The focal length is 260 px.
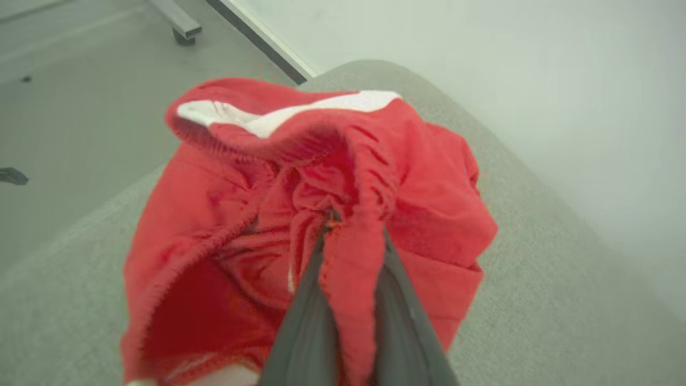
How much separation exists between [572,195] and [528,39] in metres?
0.230

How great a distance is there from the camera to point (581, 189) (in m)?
0.357

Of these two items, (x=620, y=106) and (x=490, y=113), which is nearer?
(x=620, y=106)

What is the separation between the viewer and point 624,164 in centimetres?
30.9

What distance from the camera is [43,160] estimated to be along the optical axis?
43.0cm

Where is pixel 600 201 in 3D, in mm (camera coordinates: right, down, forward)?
(362, 24, 350)

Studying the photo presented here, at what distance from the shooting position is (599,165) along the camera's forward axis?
32.7 cm

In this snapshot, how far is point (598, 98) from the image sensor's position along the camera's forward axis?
291 millimetres

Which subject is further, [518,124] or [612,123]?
[518,124]

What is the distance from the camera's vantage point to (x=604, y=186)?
0.336m

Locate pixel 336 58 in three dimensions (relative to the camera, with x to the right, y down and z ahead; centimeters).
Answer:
(-0.7, -24.0, 50.0)

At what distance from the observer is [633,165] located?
0.995 feet

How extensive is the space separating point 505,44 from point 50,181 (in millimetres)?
714

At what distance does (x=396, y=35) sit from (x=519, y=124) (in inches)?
8.75

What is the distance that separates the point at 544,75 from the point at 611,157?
0.439 feet

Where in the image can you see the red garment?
(429, 183)

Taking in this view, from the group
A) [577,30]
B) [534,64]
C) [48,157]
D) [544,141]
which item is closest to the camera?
[577,30]

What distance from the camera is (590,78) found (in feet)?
0.937
